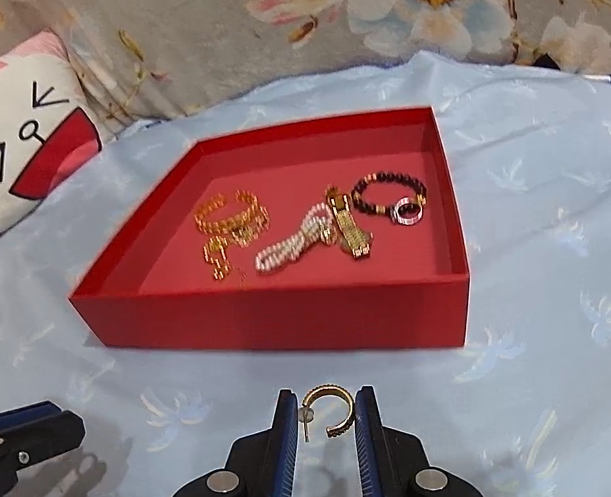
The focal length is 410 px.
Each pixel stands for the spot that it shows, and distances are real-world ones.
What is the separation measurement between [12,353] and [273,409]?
263mm

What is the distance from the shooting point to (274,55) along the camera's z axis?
0.581m

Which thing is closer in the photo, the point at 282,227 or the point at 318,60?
the point at 282,227

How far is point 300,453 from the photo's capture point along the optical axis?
0.172m

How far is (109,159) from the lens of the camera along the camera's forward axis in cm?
57.0

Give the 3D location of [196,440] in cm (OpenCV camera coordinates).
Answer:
(-5.8, 9.7, 18.9)

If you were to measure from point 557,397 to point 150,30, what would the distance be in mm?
699

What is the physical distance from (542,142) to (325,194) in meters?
0.222

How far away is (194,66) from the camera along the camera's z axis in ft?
2.007

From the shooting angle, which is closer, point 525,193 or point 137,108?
point 525,193

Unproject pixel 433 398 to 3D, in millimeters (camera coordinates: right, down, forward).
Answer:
(62, 71, 180)

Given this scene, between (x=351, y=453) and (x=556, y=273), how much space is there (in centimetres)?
16.8

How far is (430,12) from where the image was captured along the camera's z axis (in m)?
0.473

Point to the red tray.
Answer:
(272, 314)

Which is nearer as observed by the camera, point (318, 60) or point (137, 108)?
point (318, 60)

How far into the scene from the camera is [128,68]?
24.74 inches

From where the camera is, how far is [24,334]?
30.4 centimetres

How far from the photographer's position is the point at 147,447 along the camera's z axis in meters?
0.190
